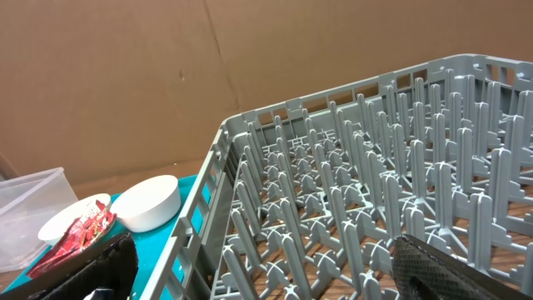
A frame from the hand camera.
- What distance along the pointing axis separates the jaws from the red wrapper near (89, 226) in inches? Answer in a sentence.
- Projected onto the approach axis, the distance from the fingertips to the red wrapper near (89, 226) comes to 10.3 inches.
- how far to the teal tray near (151, 241) from the fingertips
Answer in inches. Answer in a sentence.
- From the end effector fingertips to the teal tray near (151, 241) it is 15.8 inches.
- Which direction, left or right, aligns the end effector with the red wrapper near (89, 226)? Answer in a sentence.
- Measured against the claw, the red wrapper near (89, 226) lies left.
